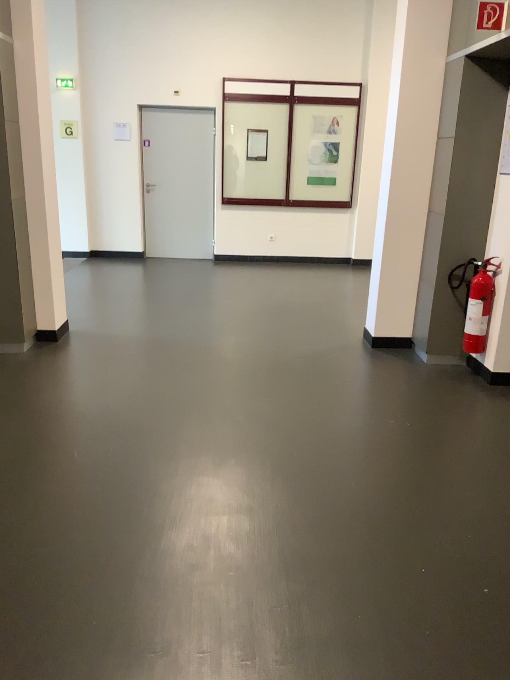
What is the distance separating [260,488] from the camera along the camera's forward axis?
2.55m

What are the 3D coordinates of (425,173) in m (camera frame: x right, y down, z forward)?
(1.22, -1.20, 4.11)

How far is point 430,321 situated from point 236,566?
2.66 metres

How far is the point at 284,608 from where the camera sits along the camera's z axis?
188 centimetres

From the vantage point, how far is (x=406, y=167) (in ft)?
13.5

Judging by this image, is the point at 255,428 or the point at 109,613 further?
the point at 255,428

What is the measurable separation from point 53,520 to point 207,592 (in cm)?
75

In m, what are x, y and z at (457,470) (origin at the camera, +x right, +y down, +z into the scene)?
(0.98, 0.64, 2.76)

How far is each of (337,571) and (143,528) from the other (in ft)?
2.54

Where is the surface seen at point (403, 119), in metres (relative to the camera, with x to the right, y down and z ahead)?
(1.05, -1.55, 4.02)

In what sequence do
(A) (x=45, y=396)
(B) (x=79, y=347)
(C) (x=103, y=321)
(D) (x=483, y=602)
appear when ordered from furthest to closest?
(C) (x=103, y=321)
(B) (x=79, y=347)
(A) (x=45, y=396)
(D) (x=483, y=602)

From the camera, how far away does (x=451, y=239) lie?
401 centimetres

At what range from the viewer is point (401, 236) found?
4266 mm

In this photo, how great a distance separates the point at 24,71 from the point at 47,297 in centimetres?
157

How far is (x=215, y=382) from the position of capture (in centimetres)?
370

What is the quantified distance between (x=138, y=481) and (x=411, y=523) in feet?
3.96

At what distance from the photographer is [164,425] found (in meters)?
3.10

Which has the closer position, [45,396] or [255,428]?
[255,428]

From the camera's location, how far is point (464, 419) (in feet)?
10.9

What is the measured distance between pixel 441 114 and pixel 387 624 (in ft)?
11.1

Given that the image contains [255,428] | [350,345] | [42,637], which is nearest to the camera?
[42,637]

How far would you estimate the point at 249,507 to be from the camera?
2.41m

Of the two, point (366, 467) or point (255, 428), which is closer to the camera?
point (366, 467)
